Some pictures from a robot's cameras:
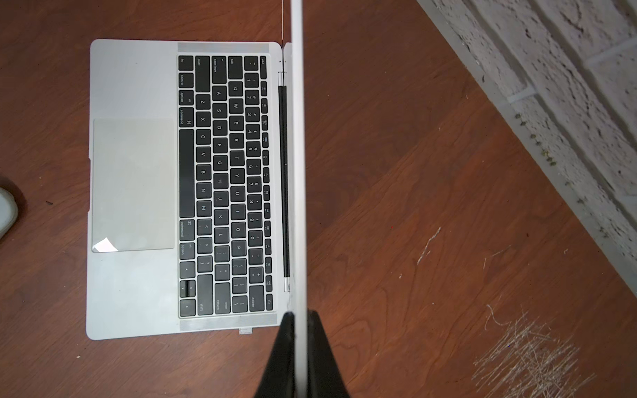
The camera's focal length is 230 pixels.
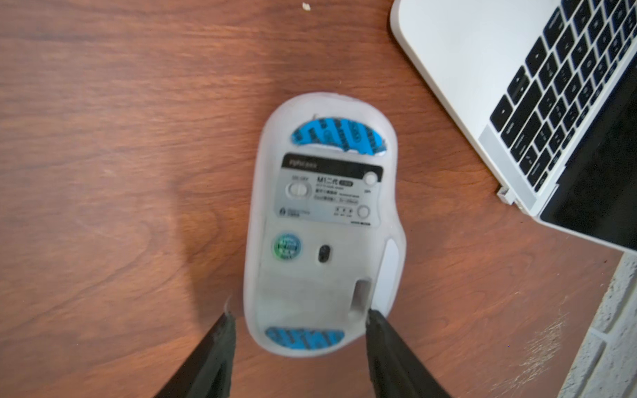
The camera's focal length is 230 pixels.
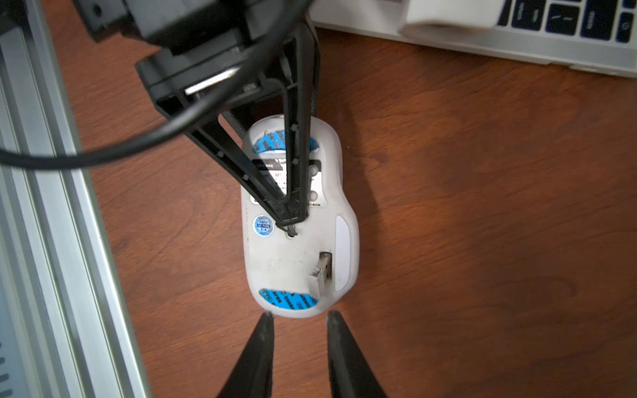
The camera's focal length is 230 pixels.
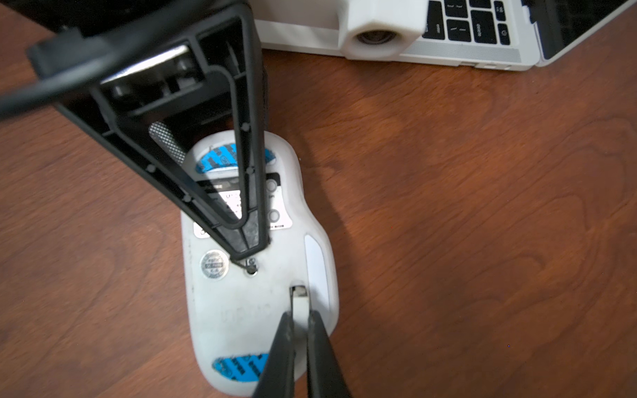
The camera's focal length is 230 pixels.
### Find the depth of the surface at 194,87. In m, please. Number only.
0.08

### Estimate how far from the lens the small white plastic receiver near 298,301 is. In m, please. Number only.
0.09

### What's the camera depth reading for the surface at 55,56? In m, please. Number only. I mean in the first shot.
0.25

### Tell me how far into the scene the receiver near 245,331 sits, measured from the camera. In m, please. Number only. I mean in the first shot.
0.26

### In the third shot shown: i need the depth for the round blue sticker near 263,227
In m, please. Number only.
0.13

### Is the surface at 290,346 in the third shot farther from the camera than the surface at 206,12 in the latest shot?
Yep.

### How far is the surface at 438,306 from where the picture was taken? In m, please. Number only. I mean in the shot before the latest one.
0.16

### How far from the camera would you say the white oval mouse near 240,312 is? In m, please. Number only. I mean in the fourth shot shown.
0.10

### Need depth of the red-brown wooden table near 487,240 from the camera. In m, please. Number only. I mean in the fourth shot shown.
0.15

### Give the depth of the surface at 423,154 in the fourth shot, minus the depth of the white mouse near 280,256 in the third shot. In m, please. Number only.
0.03

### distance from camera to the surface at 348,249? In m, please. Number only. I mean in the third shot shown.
0.12

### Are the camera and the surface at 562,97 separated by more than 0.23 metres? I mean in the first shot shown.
Yep.

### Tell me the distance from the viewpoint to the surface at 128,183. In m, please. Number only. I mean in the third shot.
0.17

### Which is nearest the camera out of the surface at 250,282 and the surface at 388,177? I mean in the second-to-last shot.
surface at 250,282

